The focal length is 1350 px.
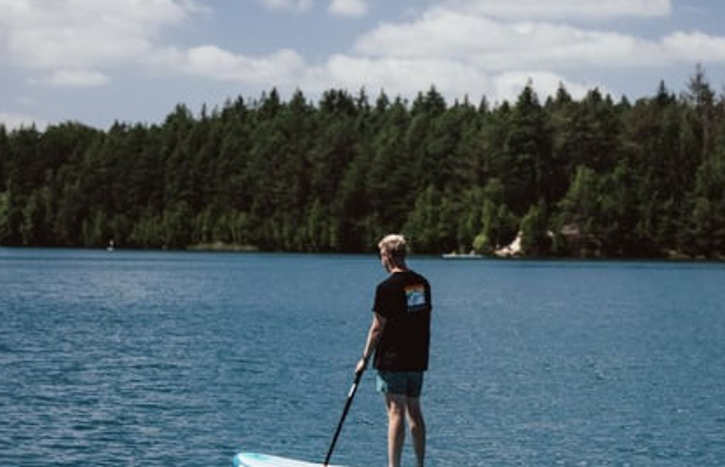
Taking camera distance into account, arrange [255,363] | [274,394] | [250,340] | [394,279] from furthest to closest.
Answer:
1. [250,340]
2. [255,363]
3. [274,394]
4. [394,279]

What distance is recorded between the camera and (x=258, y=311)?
258 ft

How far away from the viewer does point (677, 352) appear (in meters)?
50.1

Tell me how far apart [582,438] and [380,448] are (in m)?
4.27

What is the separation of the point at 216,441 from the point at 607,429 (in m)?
8.48

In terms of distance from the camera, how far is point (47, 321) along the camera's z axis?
65038 millimetres

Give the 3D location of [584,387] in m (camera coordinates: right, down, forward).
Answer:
(6.23, 4.32, 37.65)

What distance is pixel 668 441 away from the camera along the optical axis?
89.3ft

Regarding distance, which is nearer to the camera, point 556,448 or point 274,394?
point 556,448

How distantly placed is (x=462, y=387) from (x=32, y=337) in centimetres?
2299

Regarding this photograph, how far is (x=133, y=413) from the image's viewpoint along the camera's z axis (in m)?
30.8

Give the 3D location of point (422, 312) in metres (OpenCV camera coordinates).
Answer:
(0.89, 1.18, 20.07)

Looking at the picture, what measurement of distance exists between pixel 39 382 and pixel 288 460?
648 inches

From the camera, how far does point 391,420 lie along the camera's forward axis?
20698 mm

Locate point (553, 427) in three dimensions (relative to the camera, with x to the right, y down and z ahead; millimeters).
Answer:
(4148, 4222, 29169)

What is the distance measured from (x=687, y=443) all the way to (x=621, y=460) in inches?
118

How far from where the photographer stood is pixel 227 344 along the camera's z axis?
52.5 metres

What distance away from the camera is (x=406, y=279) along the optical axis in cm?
1994

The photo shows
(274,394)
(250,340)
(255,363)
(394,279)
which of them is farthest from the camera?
(250,340)

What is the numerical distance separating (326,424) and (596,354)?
70.0 feet

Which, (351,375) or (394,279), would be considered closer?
(394,279)

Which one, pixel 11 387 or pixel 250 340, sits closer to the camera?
pixel 11 387

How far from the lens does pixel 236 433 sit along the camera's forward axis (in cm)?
2808
